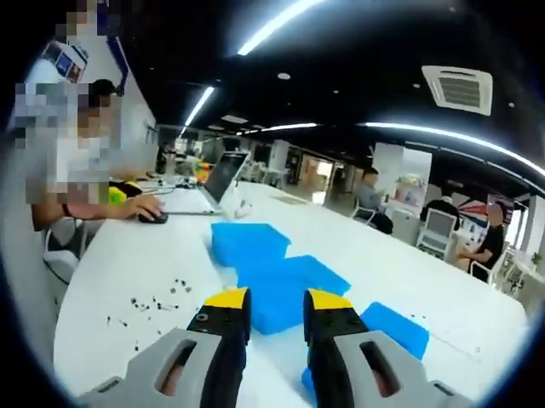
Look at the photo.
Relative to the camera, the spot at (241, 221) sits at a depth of 0.638m.
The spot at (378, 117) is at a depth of 3.043m.
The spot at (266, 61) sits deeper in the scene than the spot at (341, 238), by 1.563m.
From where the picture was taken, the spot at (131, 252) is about 0.280m away.
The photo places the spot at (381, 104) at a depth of 2.489m.
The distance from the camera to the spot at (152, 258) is 0.293m.
